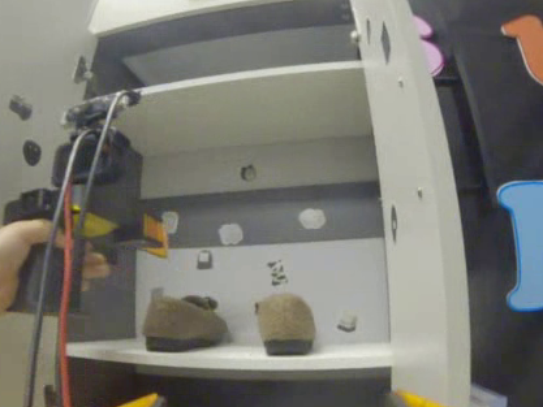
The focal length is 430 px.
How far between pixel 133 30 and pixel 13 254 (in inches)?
22.24

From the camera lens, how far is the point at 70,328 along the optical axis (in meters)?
0.575

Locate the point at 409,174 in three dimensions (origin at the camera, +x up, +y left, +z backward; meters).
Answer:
(0.026, -0.107, -0.309)

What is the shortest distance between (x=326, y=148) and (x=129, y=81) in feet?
1.439

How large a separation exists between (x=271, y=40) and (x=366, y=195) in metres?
0.379

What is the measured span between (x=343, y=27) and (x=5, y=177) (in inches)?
24.17

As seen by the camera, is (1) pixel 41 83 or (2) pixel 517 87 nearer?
(1) pixel 41 83

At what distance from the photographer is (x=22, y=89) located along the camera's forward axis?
485mm

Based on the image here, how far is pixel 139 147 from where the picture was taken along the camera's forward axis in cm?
84.5

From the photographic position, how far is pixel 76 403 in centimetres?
51.7

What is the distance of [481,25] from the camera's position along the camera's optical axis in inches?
34.83

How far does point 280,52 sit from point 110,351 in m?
0.670

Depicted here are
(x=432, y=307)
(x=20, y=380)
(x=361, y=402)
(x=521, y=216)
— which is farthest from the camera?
(x=521, y=216)

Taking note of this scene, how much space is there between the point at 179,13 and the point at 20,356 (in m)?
0.656

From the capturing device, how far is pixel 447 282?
0.217m

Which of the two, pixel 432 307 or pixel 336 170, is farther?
pixel 336 170

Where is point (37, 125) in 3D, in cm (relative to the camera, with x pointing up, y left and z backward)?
(13.2, 33.4, -51.8)

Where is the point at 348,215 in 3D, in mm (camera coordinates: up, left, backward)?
(-24, -143, -762)

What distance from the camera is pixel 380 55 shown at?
384 millimetres

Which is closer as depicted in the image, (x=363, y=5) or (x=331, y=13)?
(x=363, y=5)

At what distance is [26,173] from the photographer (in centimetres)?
49.5

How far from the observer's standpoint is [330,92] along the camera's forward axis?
64.7 cm

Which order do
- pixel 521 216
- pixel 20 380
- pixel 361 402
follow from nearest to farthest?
1. pixel 20 380
2. pixel 361 402
3. pixel 521 216
